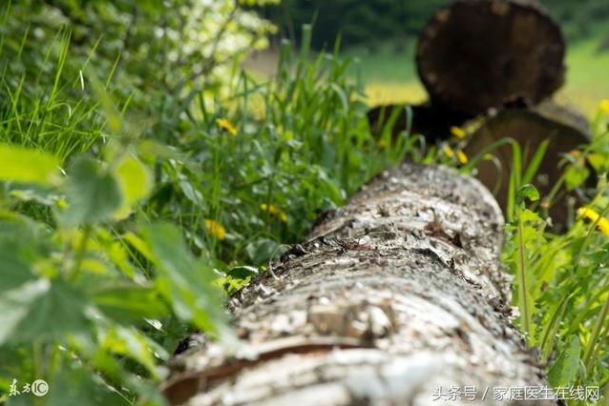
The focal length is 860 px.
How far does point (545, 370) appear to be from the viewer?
129 centimetres

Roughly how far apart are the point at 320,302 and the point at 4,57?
2508mm

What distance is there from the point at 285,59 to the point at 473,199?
119 centimetres

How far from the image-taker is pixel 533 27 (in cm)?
606

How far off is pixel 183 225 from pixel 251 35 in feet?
13.6

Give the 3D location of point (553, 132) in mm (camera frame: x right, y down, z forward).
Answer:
(1211, -342, 4188)

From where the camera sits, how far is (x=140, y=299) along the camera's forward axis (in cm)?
84

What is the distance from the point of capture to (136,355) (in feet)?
2.89

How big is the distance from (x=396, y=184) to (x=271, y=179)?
39 cm

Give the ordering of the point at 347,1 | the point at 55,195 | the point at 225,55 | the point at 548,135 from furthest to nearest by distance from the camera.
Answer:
the point at 347,1 > the point at 225,55 > the point at 548,135 > the point at 55,195

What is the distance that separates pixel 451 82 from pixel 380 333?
17.5 ft

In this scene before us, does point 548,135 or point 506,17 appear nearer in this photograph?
point 548,135

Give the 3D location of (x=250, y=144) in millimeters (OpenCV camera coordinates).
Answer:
(-184, -200, 2932)

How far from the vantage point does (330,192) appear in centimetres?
276

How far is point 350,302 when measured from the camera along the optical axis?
1.07 m

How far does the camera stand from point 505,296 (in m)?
2.19

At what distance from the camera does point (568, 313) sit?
2.24 metres

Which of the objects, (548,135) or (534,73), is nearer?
(548,135)

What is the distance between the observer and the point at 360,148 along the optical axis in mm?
3518

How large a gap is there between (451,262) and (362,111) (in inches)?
73.6

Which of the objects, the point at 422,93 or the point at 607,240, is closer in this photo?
the point at 607,240

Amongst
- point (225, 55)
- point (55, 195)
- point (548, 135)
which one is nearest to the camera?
point (55, 195)

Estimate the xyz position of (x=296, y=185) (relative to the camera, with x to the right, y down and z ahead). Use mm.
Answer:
(-27, -59, 2881)
